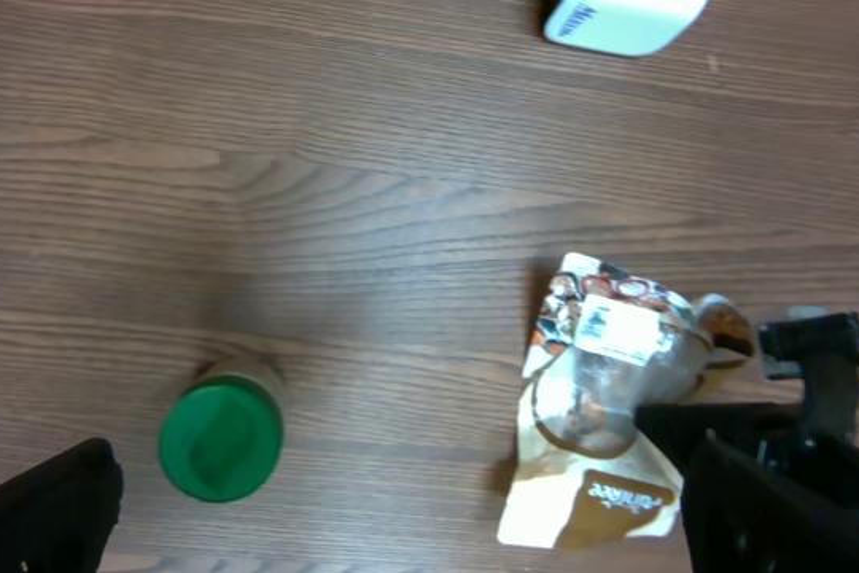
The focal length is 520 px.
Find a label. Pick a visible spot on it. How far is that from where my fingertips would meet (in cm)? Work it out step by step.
Where the fingertips would meet: at (370, 470), depth ≈ 9.5 cm
Label: at (618, 333), depth ≈ 36.5 cm
Forward = object depth − fingertip depth = 36.5 − 9.5 = 27.0 cm
Right of the fingertips ≈ 17.3 cm
Down from the fingertips ≈ -0.1 cm
Distance = √(forward² + right² + down²) = √(27.0² + 17.3² + (-0.1)²) = 32.1 cm
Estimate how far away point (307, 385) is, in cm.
36.6
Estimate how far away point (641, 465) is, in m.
0.369
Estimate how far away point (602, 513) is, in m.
0.368
